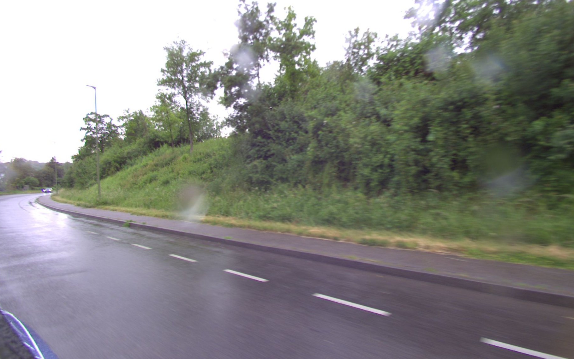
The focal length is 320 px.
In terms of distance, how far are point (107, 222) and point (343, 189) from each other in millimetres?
10457

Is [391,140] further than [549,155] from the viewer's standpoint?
Yes

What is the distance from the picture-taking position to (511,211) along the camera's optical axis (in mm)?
7082

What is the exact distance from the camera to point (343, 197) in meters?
9.91

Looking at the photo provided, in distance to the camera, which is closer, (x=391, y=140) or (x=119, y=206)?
(x=391, y=140)

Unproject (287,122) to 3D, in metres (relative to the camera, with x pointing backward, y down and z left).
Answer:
(-14.77, -2.62, -0.03)

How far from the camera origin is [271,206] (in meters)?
11.0

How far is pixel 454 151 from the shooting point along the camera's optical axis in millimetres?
8849

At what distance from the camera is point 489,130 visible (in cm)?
837

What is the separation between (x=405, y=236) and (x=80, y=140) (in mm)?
47636

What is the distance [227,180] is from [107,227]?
5.15 m

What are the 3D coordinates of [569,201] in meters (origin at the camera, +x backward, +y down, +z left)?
(-6.80, 0.46, -5.97)

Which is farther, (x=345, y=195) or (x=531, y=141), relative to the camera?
(x=345, y=195)

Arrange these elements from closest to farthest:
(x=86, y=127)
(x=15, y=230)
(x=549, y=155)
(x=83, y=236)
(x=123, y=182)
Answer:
(x=549, y=155)
(x=83, y=236)
(x=15, y=230)
(x=123, y=182)
(x=86, y=127)

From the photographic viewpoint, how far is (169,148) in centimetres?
3607

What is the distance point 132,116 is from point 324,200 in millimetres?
43199

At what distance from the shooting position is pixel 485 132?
8555mm

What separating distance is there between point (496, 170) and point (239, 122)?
10662 millimetres

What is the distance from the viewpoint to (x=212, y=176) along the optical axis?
18026 millimetres

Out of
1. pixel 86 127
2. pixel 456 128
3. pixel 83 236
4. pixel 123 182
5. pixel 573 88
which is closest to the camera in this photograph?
pixel 573 88

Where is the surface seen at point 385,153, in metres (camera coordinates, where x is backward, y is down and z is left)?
(-9.85, -0.77, -3.06)

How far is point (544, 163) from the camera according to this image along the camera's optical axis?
7.44 m

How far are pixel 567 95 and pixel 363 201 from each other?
207 inches
